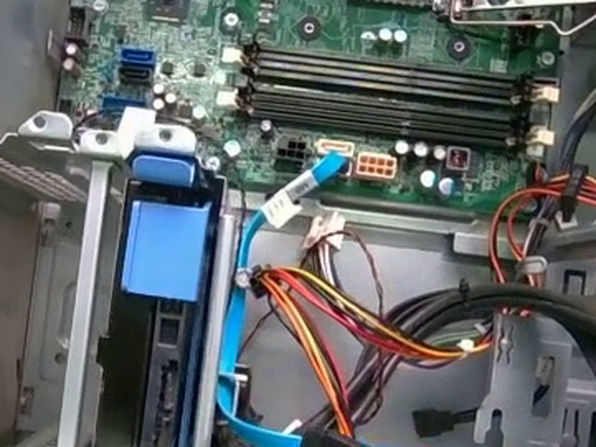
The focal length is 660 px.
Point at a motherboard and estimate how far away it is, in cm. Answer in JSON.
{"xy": [264, 12], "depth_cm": 32.4}
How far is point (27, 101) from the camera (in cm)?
29.3
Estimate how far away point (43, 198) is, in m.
0.324
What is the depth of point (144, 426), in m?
0.187
